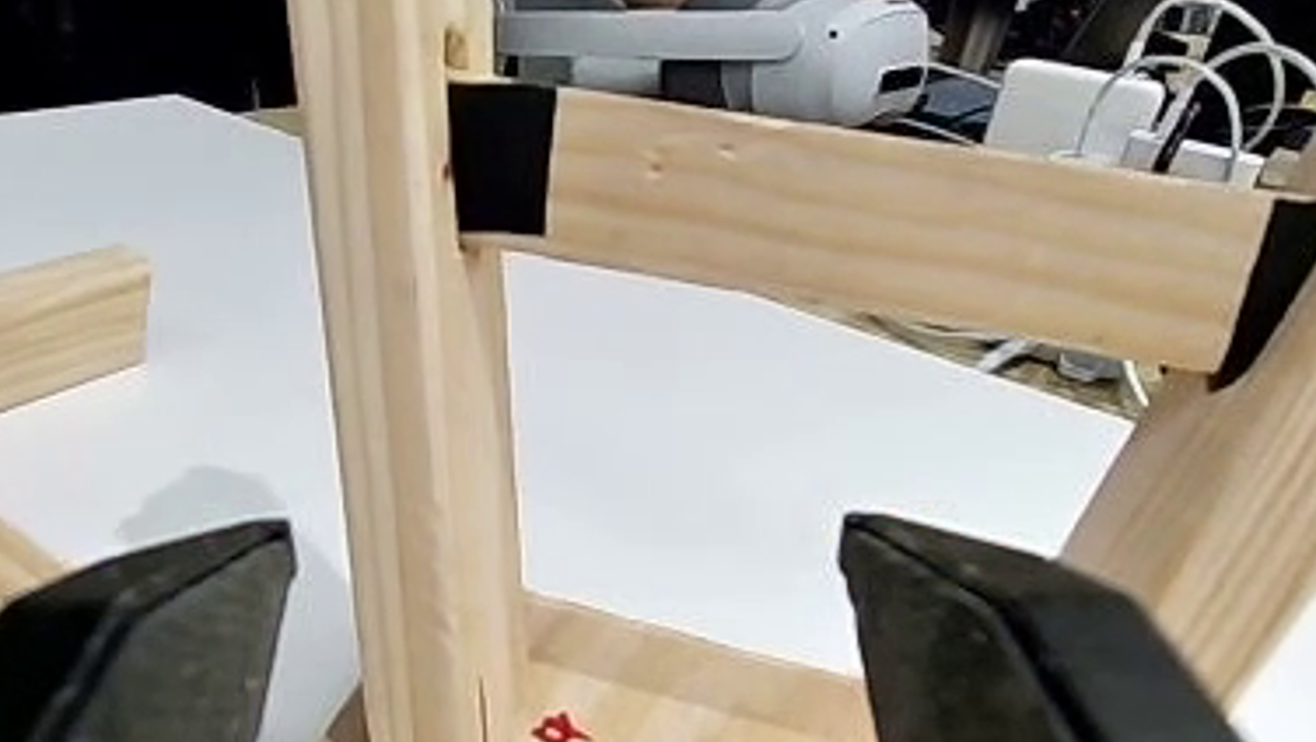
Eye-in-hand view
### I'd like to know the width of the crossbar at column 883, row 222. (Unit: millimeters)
About 24 mm.

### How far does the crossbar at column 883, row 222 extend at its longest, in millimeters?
Around 114 mm, longest side.

